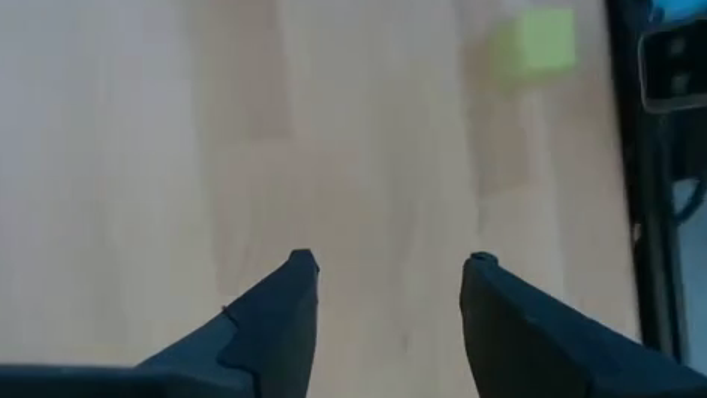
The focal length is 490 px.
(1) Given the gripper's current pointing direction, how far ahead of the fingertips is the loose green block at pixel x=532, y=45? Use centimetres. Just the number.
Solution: 15.2
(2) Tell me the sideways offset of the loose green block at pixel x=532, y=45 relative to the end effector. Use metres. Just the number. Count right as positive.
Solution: +0.085
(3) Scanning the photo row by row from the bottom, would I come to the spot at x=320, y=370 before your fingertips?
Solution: yes
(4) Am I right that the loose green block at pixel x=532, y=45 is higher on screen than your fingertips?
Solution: yes
